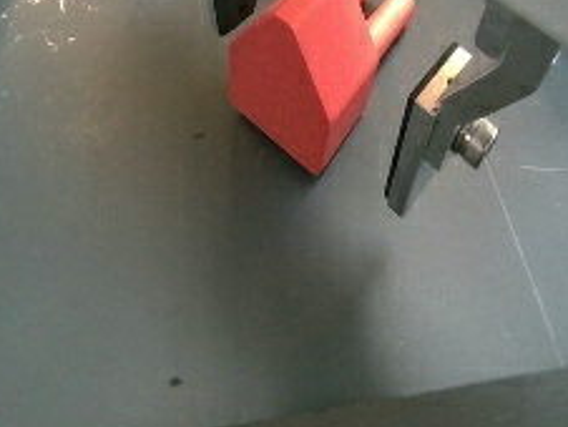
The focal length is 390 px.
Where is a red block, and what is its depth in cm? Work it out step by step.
Location: (302, 74)
Endpoints: (277, 2), (375, 69)
Apparent size = √((375 − 277)² + (69 − 2)²) = 119 px
Actual size ≈ 4.9 cm
Depth = focal length × actual size ÷ apparent size = 390 × 4.9 ÷ 119 = 16.1 cm
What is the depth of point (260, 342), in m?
0.14
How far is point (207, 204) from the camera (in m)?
0.17
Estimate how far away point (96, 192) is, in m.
0.17
